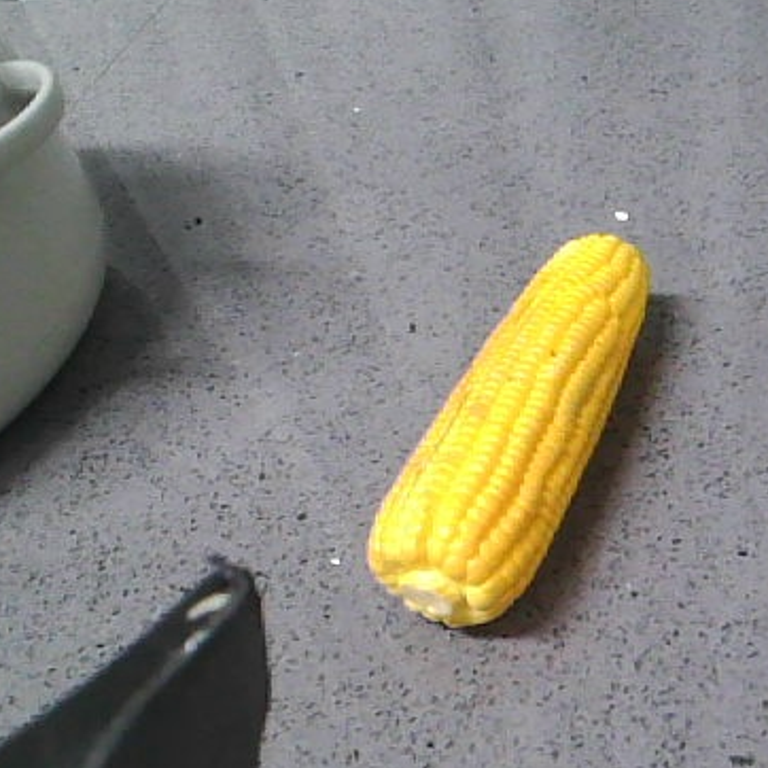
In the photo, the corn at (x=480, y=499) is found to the left of the gripper.
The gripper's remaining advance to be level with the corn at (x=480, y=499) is 16 cm.
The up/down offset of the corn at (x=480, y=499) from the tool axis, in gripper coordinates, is 7 cm down.
